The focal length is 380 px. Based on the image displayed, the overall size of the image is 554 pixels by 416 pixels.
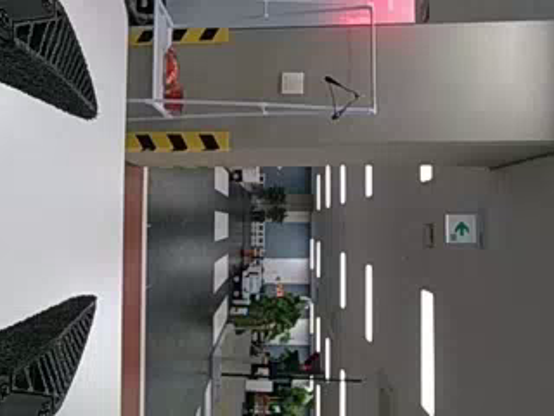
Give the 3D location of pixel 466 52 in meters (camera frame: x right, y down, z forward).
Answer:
(1.037, -0.854, 2.149)

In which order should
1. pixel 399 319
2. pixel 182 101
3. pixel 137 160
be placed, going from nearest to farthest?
pixel 182 101
pixel 137 160
pixel 399 319

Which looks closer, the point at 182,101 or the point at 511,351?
the point at 182,101

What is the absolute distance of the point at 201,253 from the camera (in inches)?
216.91

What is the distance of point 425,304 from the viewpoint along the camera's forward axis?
13.480ft

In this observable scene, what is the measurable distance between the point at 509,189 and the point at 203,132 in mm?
2133

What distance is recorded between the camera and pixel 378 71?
214.3 cm

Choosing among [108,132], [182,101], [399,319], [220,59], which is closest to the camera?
[108,132]

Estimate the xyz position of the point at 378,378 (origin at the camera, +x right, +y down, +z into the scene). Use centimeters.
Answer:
(153.5, 261.5, 588.8)

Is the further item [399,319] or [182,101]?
[399,319]

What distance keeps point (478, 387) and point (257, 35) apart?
3.124 m

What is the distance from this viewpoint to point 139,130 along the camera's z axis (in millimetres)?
2114

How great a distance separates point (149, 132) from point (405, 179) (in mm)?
3484

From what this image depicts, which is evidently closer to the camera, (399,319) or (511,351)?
(511,351)

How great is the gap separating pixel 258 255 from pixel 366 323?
3830 mm

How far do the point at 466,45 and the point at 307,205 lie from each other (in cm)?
784.5

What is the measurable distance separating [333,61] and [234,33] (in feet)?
1.944

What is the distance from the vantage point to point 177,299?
161.20 inches

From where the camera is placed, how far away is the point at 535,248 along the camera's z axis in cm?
247.6

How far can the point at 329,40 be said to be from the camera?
7.078 ft

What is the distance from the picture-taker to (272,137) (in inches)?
83.87

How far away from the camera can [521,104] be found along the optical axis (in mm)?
2132

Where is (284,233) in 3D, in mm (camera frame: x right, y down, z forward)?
(180, 658, 9920)
